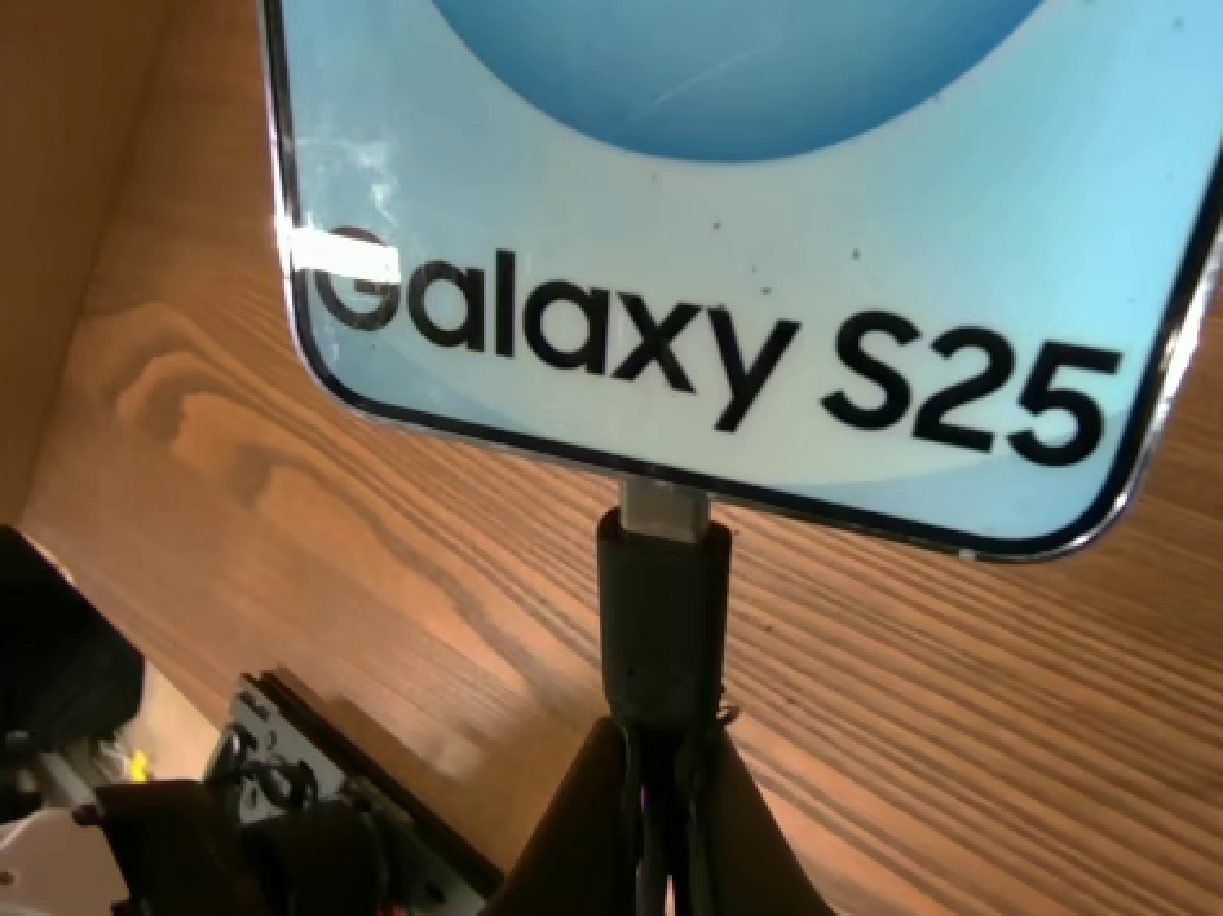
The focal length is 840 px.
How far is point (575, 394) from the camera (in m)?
0.066
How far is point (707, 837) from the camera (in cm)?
6.5
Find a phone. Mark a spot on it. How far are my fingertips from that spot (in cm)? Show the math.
Where the fingertips would meet: pixel (659, 756), depth ≈ 9.5 cm
Phone: pixel (764, 244), depth ≈ 5.7 cm
Ahead = object depth - fingertip depth = 5.7 - 9.5 = -3.8 cm
Right of the fingertips ≈ 0.7 cm
Down from the fingertips ≈ -4.9 cm
Distance = √(ahead² + right² + down²) = √((-3.8)² + 0.7² + (-4.9)²) = 6.2 cm
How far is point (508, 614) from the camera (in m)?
0.428
